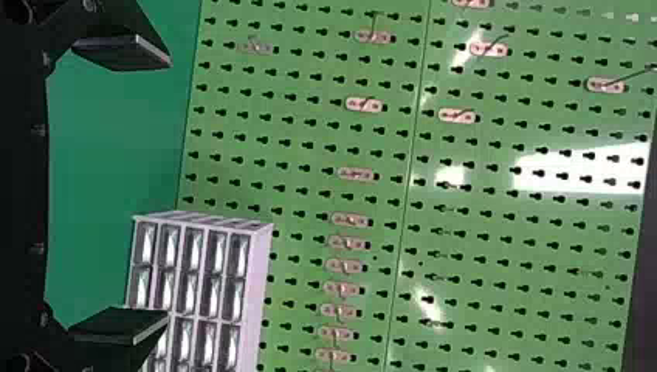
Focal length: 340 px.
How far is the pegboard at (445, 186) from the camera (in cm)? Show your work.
Real size ≈ 103.6 cm
Endpoints: (180, 186), (642, 186)
Size in pixels = 642 - 180 = 462 px
Depth = focal length × real size / size in pixels = 340 × 103.6 / 462 = 76.2 cm
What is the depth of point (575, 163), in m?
0.709
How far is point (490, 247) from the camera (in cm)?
71.7
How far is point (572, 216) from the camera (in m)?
0.710
